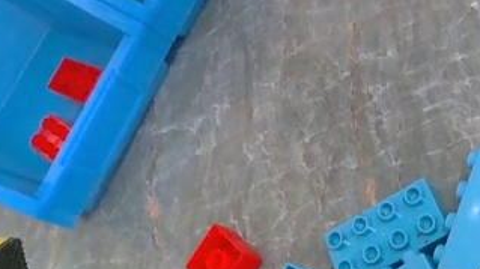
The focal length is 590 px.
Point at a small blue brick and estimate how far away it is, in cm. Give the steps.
Location: (407, 223)
Endpoints: (332, 265), (439, 204)
Apparent size = sqrt((439 - 332)^2 + (265 - 204)^2) = 123 px
Real size: about 6.4 cm
Depth = focal length * real size / apparent size = 590 * 6.4 / 123 = 30.7 cm
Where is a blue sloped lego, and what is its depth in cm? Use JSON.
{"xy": [462, 257], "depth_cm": 26.2}
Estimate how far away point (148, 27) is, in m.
0.435
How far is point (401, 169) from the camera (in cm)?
33.3
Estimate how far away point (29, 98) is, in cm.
56.7
